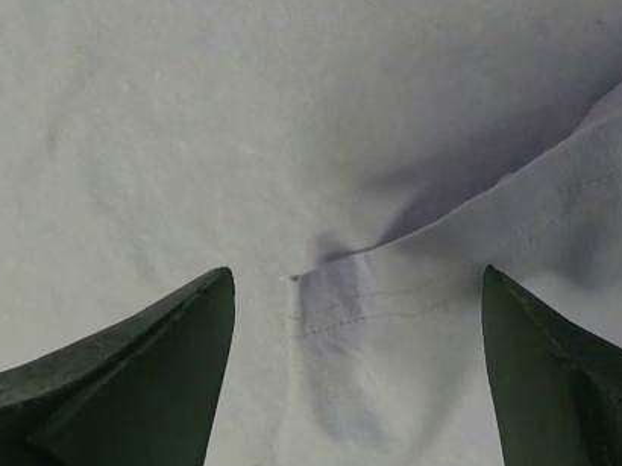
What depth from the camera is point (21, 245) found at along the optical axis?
227mm

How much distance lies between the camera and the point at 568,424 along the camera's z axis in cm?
7.8

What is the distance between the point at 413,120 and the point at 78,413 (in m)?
0.114

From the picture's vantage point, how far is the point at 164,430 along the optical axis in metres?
0.107

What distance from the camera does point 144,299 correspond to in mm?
220

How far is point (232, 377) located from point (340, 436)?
0.157ft

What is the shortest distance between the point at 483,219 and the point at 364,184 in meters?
0.039

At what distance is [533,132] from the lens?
0.152 meters

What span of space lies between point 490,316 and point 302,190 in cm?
7.2

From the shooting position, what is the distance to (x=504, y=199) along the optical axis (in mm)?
144

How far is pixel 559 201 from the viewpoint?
0.139 metres

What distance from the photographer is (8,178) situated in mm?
215

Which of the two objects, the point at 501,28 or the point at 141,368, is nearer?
the point at 141,368

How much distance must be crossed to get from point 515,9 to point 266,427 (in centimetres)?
17.1

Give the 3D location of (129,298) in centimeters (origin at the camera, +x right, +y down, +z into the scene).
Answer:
(-6.4, 2.3, 22.2)

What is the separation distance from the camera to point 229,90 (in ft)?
0.572

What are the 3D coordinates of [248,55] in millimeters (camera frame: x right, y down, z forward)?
(-17, -50, 168)

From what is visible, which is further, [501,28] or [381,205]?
[381,205]

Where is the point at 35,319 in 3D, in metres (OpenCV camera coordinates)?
(-0.105, 0.033, 0.242)

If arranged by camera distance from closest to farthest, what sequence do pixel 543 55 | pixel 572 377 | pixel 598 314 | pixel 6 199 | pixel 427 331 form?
pixel 572 377
pixel 543 55
pixel 598 314
pixel 427 331
pixel 6 199

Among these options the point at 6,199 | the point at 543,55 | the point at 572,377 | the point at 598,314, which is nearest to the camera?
the point at 572,377

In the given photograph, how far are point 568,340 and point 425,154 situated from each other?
3.21 inches

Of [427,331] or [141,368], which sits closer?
[141,368]
